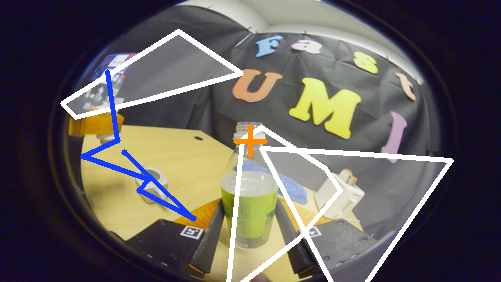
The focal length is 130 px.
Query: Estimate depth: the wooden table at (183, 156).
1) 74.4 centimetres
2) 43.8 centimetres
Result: 2
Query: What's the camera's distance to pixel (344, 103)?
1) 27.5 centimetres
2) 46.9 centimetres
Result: 2
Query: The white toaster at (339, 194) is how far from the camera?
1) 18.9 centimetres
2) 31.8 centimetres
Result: 2
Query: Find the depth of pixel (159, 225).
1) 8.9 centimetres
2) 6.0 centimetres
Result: 2
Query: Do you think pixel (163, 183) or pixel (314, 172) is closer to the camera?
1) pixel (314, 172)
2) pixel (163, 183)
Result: 2
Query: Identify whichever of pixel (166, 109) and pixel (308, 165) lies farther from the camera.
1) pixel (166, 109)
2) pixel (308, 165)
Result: 1
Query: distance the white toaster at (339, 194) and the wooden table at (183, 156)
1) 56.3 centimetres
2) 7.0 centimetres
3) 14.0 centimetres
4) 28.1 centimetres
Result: 1
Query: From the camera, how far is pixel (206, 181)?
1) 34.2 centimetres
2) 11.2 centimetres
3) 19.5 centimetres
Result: 1
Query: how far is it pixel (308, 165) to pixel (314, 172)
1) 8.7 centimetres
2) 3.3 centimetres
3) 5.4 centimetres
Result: 3
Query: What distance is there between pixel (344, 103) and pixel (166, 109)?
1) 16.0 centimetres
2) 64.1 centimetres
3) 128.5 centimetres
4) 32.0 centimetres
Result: 3
